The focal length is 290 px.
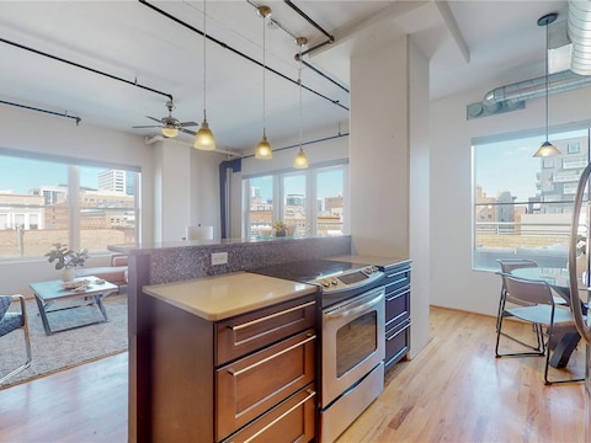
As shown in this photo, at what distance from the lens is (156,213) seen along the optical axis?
6.27 m

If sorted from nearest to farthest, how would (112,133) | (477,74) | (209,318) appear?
(209,318)
(477,74)
(112,133)

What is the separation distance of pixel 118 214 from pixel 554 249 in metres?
7.18

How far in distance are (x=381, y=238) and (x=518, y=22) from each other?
2.25m

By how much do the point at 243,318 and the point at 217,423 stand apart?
1.38 feet

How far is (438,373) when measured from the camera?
95.6 inches

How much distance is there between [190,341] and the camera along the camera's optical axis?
130cm

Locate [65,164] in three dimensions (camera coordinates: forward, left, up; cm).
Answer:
(525, 417, 103)

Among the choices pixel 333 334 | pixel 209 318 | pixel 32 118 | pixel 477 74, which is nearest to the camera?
pixel 209 318

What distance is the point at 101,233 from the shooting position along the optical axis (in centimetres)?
574

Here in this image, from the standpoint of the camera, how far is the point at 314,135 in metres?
5.97

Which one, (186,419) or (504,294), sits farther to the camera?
(504,294)

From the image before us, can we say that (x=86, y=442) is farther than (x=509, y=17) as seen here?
No

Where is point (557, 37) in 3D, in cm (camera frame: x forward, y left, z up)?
(266, -235, 165)

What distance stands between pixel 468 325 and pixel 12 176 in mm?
7139

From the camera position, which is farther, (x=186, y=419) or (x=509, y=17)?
(x=509, y=17)

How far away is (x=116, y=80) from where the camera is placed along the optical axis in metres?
3.74

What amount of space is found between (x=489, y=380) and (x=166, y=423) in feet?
7.67

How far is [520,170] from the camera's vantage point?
3.75 meters

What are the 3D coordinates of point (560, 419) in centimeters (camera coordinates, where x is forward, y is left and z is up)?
(187, -167, -125)

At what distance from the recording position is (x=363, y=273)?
6.51ft

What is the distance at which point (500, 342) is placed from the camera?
3.01m

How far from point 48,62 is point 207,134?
231cm
